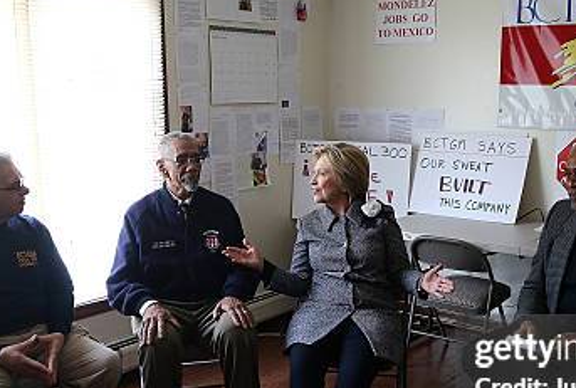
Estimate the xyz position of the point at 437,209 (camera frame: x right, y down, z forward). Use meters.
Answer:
(0.91, 0.09, 4.29)

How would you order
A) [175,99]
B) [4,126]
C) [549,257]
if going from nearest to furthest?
1. [549,257]
2. [4,126]
3. [175,99]

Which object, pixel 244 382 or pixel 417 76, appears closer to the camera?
pixel 244 382

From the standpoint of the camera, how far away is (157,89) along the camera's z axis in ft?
12.5

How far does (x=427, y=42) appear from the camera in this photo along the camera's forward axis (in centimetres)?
437

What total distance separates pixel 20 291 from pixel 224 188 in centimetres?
166

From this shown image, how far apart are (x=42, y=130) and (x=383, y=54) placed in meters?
2.19

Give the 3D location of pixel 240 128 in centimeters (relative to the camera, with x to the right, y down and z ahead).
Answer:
(-27, -38, 429)

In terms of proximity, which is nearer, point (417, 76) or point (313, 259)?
point (313, 259)

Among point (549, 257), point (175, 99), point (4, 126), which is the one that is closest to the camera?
point (549, 257)

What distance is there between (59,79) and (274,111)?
4.76 feet

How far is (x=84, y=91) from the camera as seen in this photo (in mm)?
3522

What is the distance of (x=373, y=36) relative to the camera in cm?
466

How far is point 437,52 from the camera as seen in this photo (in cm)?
434

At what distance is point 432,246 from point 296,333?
3.21ft

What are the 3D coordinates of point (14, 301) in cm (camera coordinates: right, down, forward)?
(-99, 40, 271)

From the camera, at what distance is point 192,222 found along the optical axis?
3.00 meters

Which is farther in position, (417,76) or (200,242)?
(417,76)

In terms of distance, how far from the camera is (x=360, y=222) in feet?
9.31

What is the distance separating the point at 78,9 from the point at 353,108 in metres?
1.96

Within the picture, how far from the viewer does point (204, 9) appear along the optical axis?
402cm

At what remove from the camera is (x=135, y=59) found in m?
3.71

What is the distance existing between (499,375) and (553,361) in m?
0.25
